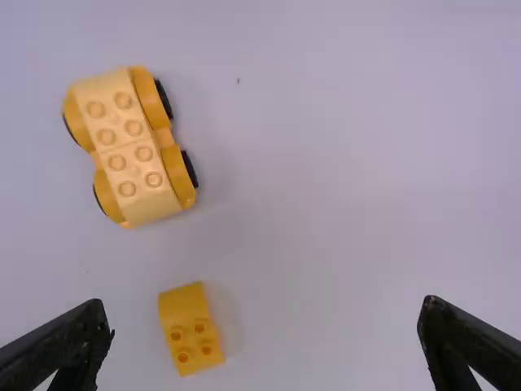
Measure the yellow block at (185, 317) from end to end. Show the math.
True size ≈ 5.7 cm
Opposite edges: (176, 288), (203, 369)
Apparent size = √((203 − 176)² + (369 − 288)²) = 85 px
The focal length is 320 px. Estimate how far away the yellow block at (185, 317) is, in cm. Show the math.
Depth = focal length × true size / apparent size = 320 × 5.7 / 85 = 21.5 cm
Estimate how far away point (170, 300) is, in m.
0.211
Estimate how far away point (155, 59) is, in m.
0.211
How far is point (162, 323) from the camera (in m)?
0.205
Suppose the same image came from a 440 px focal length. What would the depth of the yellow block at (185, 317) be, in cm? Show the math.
Depth = focal length × true size / apparent size = 440 × 5.7 / 85 = 29.5 cm
